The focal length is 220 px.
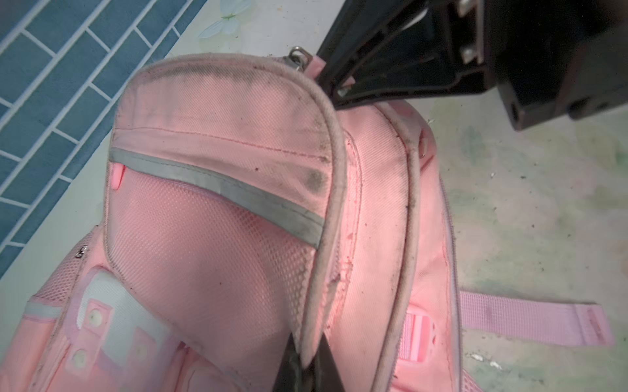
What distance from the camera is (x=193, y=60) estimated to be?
4.95 inches

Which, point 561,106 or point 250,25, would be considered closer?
point 561,106

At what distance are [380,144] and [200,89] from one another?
4.09 inches

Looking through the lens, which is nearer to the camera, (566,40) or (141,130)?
(566,40)

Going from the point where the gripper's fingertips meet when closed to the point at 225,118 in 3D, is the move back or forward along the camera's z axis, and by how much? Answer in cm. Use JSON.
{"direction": "forward", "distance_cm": 2.2}

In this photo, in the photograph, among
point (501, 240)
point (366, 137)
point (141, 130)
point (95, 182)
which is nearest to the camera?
point (366, 137)

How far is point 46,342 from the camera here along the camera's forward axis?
7.73 inches

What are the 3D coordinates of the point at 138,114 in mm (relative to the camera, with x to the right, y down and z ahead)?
(-117, -65, 154)

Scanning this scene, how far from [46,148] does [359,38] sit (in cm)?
52.8

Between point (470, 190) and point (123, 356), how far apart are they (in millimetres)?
342

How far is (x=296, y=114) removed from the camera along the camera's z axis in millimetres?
96

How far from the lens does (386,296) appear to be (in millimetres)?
106

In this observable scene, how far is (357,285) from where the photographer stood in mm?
105

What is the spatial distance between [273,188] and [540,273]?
8.89 inches

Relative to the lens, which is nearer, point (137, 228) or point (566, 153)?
point (137, 228)

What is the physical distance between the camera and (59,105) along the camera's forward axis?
0.354 metres

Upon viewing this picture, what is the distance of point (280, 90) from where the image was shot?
0.099 metres

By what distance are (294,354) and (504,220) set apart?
0.220 metres

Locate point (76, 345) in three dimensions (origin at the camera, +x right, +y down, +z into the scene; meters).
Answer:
(-0.208, 0.111, 0.198)

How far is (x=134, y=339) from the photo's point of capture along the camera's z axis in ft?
0.603

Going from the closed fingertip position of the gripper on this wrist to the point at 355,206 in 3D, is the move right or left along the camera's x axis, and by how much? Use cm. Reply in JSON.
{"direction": "right", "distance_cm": 2.4}

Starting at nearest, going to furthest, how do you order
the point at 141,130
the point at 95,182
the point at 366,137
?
the point at 366,137
the point at 141,130
the point at 95,182

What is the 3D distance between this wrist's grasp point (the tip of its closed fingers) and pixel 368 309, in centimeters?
3.3

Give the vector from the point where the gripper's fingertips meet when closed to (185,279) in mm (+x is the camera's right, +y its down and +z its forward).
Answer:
(-72, -14, 40)

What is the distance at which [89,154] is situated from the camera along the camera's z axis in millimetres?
407

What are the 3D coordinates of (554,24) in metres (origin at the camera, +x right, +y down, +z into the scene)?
(0.072, -0.051, 0.064)
